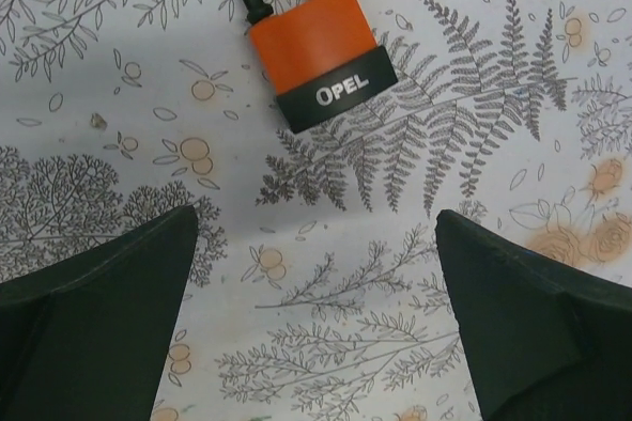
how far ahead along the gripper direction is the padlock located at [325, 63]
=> 0.044 m.
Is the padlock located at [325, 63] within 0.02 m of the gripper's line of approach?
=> no
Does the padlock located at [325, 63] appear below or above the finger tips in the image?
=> Above.
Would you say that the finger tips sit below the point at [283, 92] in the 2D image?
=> Yes.
